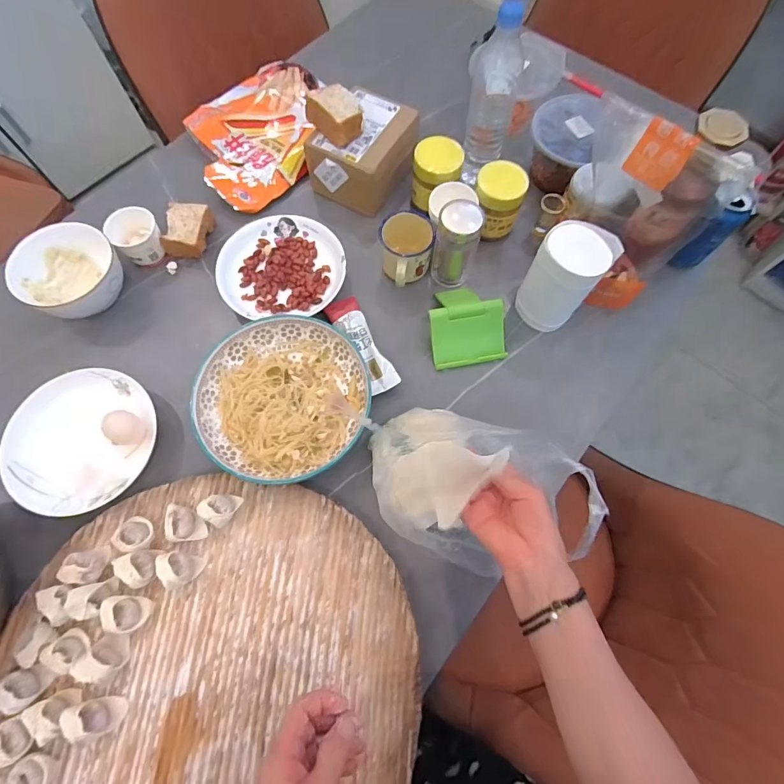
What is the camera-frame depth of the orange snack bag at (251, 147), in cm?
70.1
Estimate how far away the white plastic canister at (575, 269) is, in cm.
55.6
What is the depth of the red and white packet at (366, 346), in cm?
57.9
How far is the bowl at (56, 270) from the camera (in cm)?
58.6
